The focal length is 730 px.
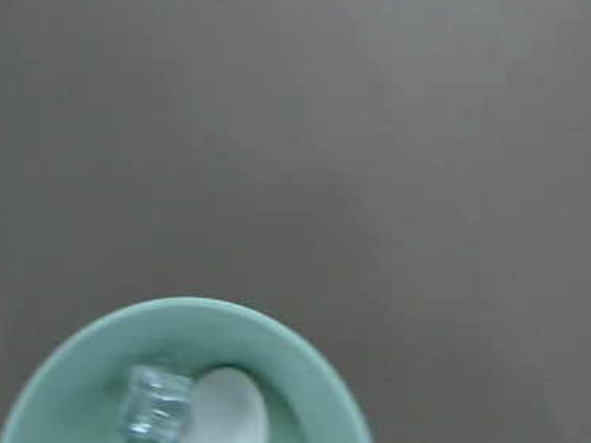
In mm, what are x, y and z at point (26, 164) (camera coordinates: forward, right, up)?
(332, -122, 26)

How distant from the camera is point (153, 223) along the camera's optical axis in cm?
31.9

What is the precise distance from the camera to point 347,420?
9.62 inches

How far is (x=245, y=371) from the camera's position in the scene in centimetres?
28.7

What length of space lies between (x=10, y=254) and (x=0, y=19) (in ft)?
0.368

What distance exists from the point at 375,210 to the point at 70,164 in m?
0.139

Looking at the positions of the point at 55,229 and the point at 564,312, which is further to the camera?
the point at 55,229

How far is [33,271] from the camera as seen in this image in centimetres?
32.6

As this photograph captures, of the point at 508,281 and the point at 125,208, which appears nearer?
the point at 508,281

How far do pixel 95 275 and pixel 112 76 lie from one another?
0.090 meters

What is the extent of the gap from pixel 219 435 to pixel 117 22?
188 millimetres

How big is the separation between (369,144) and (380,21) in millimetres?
55

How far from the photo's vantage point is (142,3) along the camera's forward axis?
0.332 m

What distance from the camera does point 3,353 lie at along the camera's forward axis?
32.4cm

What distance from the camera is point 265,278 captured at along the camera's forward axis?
1.012ft

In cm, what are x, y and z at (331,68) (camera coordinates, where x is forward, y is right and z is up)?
(31.4, 1.6, 6.7)

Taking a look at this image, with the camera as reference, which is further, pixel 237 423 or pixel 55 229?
pixel 55 229

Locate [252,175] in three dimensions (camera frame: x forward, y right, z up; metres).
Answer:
(0.314, -0.018, 0.020)

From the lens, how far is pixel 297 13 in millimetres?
320

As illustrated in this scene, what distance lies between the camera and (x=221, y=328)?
0.263 m

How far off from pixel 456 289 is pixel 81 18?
0.209 metres
